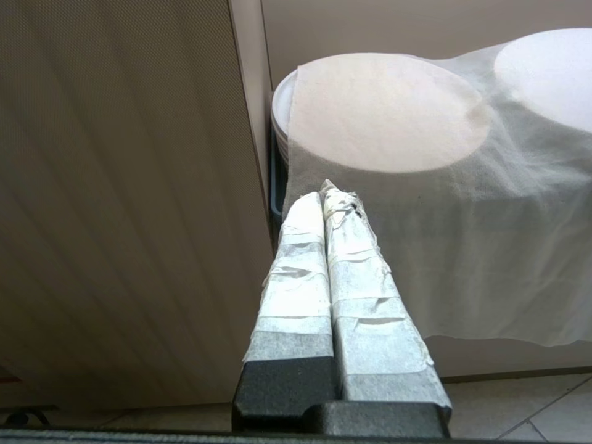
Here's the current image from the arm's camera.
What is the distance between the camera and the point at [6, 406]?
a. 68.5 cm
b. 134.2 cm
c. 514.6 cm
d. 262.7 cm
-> a
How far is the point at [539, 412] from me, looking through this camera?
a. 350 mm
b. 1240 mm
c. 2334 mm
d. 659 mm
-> d
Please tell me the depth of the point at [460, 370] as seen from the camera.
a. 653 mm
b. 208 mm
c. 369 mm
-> a
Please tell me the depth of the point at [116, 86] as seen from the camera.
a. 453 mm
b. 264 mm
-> b
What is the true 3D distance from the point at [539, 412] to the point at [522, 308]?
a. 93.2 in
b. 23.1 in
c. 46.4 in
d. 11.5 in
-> d
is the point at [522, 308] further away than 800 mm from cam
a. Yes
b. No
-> b
